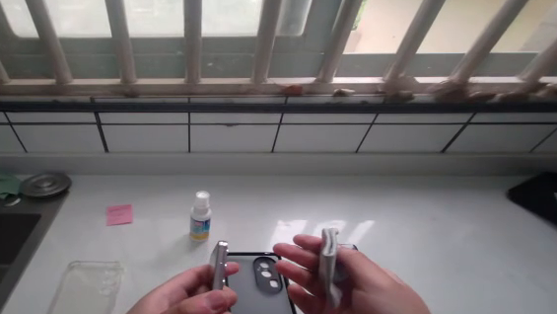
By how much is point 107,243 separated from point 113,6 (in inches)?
16.66

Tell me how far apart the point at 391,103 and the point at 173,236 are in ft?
1.409

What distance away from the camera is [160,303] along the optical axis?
237 mm

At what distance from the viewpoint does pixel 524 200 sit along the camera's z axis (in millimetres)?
649

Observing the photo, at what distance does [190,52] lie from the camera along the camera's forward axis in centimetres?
44.2

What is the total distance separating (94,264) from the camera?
0.361m

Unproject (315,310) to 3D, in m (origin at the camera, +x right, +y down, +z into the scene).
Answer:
(0.030, 0.179, 0.292)

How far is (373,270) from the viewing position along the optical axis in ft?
0.936

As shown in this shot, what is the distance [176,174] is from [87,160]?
185mm

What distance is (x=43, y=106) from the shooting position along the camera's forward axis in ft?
1.395

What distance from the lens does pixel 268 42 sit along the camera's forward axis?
0.463 m

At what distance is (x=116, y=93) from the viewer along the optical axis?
444 millimetres

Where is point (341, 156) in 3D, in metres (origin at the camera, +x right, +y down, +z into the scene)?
(0.104, 0.001, 0.625)

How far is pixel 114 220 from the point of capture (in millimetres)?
441

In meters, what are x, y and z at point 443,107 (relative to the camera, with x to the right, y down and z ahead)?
(0.241, -0.100, 0.592)

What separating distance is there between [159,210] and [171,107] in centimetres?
22.2

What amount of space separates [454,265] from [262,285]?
280mm
